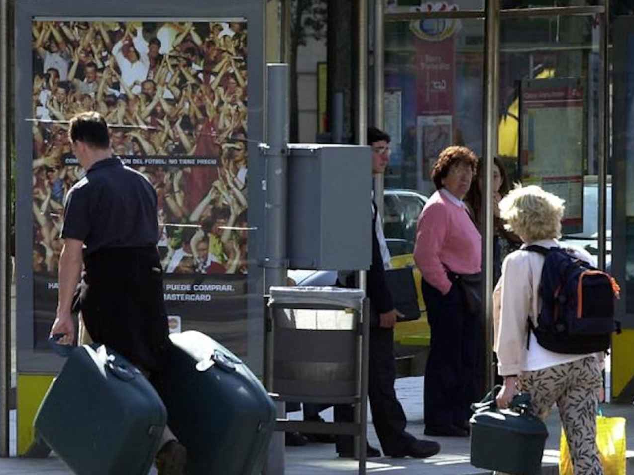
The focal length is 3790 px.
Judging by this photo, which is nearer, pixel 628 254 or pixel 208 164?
pixel 208 164

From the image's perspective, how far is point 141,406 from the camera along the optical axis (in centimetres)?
1393

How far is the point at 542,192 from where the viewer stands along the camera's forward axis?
1567 centimetres

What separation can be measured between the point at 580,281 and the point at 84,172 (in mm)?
3576

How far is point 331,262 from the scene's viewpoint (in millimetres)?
15853

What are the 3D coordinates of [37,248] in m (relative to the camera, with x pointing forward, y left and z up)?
(18.13, 1.34, -0.05)

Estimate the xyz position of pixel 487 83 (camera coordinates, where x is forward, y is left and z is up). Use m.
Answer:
(20.75, -0.93, 0.84)

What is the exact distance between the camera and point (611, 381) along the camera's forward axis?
78.7ft

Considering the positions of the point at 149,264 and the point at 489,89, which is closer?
the point at 149,264

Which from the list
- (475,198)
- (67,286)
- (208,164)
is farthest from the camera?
(475,198)

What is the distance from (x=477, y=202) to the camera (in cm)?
2166

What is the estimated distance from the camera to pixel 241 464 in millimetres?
14353

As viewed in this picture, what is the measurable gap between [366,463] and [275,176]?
2899mm

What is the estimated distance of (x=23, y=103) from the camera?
18023 mm

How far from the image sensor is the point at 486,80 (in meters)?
20.8

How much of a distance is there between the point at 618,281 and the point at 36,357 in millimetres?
6646

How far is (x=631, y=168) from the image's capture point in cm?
2380

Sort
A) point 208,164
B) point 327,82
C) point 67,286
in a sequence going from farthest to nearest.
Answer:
point 327,82 > point 208,164 > point 67,286

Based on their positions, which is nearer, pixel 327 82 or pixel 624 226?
pixel 624 226

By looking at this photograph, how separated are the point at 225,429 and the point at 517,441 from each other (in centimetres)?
126

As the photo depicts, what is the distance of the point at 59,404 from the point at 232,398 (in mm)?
655

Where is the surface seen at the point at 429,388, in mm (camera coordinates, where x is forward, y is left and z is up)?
(20902, -619, -835)

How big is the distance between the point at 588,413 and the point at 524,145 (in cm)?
974
